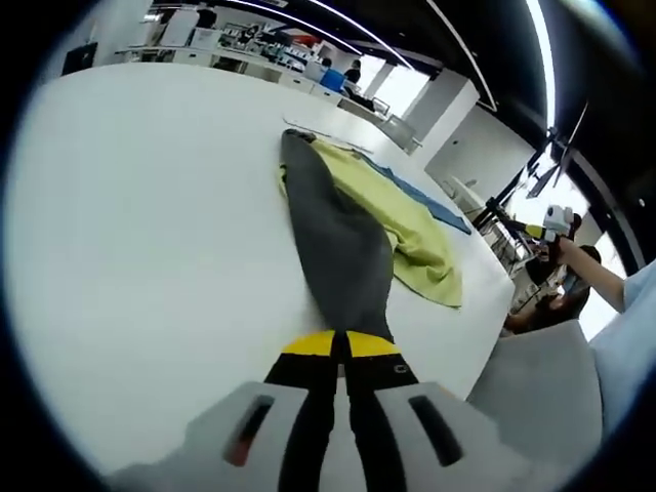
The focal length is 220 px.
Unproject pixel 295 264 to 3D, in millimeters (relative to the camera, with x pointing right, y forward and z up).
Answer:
(-37, 183, -20)

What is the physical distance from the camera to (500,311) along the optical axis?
14.65 inches

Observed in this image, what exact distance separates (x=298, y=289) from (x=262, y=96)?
0.599 meters

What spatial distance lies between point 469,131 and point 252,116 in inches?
211.85

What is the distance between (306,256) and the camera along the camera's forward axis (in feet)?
0.624

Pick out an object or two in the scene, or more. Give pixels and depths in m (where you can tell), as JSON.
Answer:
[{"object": "dark sleeve", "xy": [338, 246], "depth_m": 0.201}, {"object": "blue sleeve", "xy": [431, 200]}]

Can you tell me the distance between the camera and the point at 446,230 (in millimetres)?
485

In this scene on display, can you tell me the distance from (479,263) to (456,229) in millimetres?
126

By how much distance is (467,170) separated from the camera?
13.531 ft

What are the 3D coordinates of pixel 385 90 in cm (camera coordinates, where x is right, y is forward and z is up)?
(131.4, 481.5, 415.5)

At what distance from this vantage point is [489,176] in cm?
379.7

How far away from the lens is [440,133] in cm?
372.4

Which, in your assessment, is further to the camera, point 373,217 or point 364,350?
point 373,217

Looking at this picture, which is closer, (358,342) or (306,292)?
(358,342)

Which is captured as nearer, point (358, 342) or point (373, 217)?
point (358, 342)

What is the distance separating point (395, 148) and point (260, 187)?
874mm

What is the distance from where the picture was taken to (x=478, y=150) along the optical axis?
12.711 feet

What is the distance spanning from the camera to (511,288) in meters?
0.561
